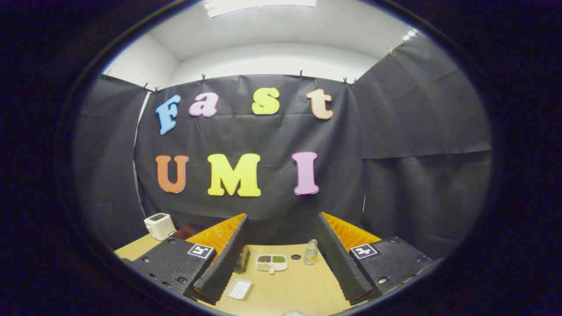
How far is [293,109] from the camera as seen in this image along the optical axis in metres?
0.923

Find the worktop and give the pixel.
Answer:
(299, 289)

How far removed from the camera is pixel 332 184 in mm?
891

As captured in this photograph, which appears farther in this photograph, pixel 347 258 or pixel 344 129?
pixel 344 129

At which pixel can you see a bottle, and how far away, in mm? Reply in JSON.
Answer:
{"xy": [311, 252], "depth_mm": 500}

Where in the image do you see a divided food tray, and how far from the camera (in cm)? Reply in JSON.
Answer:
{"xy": [272, 261], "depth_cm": 54.7}

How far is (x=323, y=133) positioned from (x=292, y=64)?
768 millimetres

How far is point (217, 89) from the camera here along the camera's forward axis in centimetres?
87.6

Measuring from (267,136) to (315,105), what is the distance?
431 millimetres

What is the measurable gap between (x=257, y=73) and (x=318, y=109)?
24.03 inches

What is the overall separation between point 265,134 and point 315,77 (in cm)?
71.0

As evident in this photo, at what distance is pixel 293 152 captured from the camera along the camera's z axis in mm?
902

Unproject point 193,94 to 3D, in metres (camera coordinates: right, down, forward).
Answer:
(-0.755, -0.627, 0.851)

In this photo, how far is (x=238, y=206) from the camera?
831mm

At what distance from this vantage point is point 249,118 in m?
0.894

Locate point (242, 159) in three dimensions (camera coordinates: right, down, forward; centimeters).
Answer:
(-27.5, -0.6, 88.1)

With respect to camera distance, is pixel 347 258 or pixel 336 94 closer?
pixel 347 258

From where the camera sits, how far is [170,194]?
751mm

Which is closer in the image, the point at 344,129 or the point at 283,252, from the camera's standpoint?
the point at 283,252

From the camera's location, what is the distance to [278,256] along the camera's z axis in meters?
0.613

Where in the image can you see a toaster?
[160,225]
